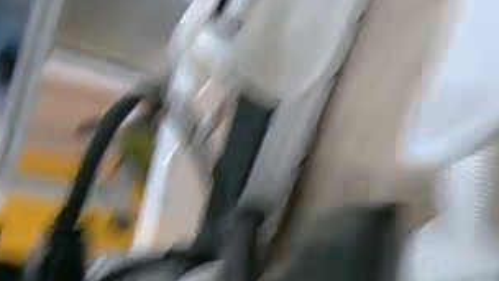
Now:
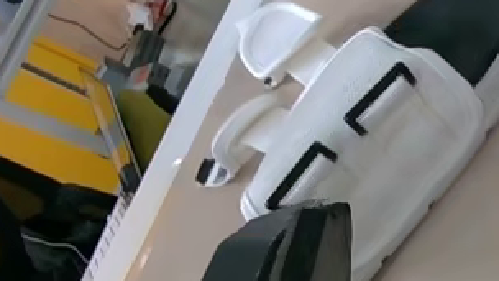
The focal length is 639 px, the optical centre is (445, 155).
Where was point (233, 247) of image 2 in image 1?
on the gripper
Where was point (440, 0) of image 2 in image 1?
out of view
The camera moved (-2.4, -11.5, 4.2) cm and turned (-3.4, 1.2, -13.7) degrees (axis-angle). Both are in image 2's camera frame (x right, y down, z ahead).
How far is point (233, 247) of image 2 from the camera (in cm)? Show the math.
In image 1: it moves with the camera, so can't triangulate
Estimated depth ≈ 7.5 cm
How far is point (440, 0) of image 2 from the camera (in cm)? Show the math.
In image 1: out of view, so can't triangulate
Estimated depth ≈ 29.0 cm
